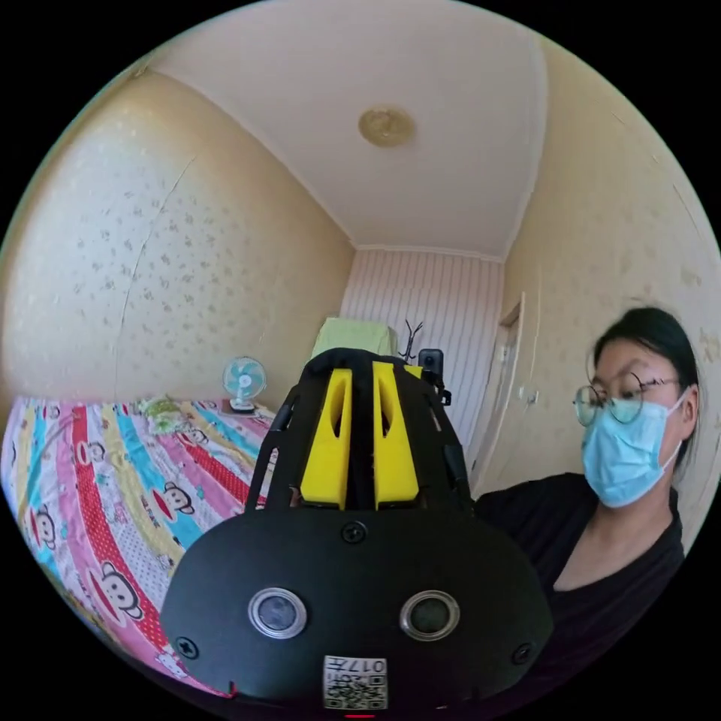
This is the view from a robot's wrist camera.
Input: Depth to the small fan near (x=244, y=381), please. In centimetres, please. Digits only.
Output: 149.7
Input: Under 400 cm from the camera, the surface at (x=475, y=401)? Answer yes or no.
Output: Yes.
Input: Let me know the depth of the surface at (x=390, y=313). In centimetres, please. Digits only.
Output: 257.2
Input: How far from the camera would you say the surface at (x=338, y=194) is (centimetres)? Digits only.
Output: 173.2
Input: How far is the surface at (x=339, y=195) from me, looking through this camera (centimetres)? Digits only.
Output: 176.1
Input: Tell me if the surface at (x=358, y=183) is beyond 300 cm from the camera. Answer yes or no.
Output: No.
